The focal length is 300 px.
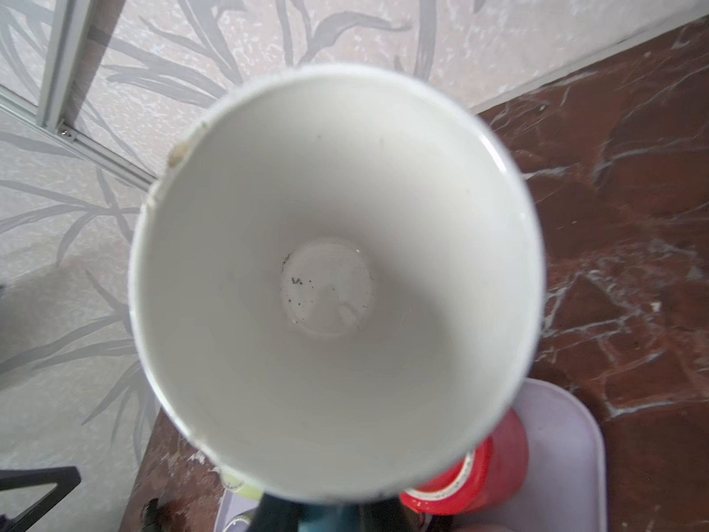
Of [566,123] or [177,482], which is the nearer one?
[566,123]

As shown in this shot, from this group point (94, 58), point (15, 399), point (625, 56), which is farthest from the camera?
point (15, 399)

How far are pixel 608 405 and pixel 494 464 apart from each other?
103 millimetres

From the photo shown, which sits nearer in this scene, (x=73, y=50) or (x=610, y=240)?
(x=610, y=240)

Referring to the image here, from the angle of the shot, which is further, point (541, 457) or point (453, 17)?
point (453, 17)

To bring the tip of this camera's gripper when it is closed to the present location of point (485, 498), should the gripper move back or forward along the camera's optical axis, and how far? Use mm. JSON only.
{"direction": "forward", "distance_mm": 96}

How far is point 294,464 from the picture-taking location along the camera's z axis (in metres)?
0.059

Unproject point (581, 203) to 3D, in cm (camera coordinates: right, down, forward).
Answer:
(19.7, -5.2, 28.6)

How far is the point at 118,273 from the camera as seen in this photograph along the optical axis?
64.5cm

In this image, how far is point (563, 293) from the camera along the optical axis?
267mm

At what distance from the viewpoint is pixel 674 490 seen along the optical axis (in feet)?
0.643

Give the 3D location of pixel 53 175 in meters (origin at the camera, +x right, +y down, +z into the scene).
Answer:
(-0.633, -0.179, 0.568)

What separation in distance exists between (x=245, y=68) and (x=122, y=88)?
0.808 feet

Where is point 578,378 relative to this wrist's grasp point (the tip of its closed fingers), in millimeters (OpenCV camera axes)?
(175, 27, 147)

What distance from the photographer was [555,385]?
23.3 centimetres

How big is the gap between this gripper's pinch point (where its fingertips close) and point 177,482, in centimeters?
56.7

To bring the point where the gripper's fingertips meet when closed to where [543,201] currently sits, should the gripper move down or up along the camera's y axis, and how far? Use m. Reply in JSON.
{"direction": "up", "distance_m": 0.109}

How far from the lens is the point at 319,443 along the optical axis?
68 millimetres

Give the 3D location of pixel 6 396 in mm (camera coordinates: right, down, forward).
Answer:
(-647, 226, 489)

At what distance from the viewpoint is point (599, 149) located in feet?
0.970

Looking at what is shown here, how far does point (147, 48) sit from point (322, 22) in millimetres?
274

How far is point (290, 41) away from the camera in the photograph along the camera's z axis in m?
0.387

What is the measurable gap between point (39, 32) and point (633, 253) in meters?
0.781

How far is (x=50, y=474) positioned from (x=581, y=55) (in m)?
0.633

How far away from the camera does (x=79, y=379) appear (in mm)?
572

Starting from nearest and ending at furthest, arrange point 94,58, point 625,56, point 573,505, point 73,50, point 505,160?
point 505,160 → point 573,505 → point 625,56 → point 73,50 → point 94,58

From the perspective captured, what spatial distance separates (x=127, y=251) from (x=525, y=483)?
0.814 m
